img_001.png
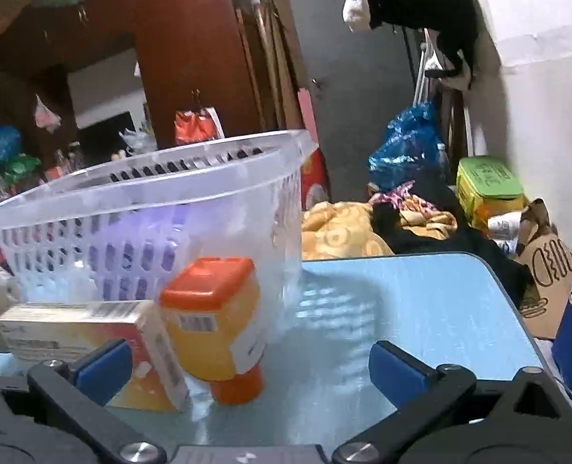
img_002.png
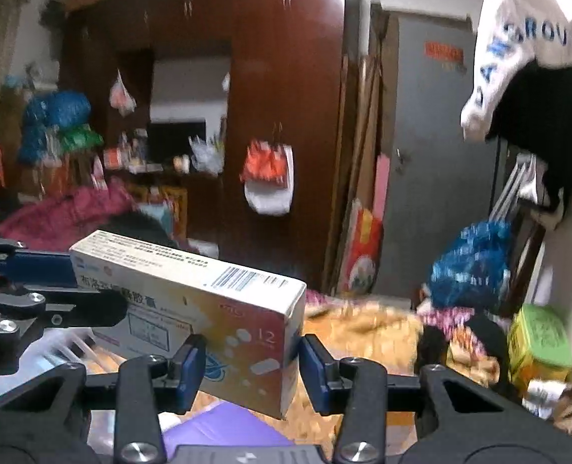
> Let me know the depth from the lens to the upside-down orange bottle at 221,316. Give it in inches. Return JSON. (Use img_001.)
{"answer_in": 6.6}
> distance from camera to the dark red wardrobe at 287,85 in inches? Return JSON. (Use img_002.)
{"answer_in": 87.6}
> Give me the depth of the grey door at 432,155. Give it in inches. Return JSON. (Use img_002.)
{"answer_in": 90.1}
